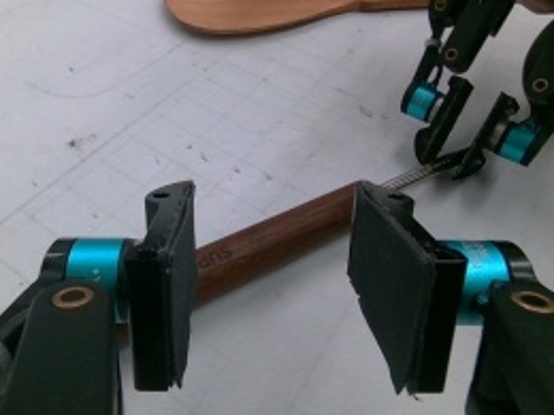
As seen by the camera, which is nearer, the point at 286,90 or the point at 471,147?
the point at 471,147

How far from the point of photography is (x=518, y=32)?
330mm

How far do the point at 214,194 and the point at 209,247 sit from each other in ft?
0.124

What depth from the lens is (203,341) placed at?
15.3 centimetres

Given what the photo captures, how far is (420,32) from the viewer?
311 mm

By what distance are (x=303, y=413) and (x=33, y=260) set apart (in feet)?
0.352

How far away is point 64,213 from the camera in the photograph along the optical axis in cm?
17.5

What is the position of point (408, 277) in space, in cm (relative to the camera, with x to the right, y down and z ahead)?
(2.2, 1.2, 8.1)

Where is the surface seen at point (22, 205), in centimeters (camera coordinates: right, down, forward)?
(-10.2, -0.1, 17.5)

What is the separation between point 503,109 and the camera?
20.3 cm

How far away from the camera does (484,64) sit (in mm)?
296

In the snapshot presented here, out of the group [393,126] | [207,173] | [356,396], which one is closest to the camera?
[356,396]

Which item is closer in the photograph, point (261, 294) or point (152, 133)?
point (261, 294)

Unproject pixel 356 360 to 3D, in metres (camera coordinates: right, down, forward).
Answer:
(0.026, 0.051, 0.158)

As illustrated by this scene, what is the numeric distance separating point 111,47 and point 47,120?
6.7 cm

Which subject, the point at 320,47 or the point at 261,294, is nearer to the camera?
the point at 261,294

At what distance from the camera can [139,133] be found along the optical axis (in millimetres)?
211

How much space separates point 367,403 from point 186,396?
57 millimetres

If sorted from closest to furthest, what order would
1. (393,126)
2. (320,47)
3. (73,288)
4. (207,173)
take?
(73,288), (207,173), (393,126), (320,47)

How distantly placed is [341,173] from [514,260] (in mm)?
136

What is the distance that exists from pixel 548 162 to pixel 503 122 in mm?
58

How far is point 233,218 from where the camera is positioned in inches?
7.41

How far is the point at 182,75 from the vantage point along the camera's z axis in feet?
0.800
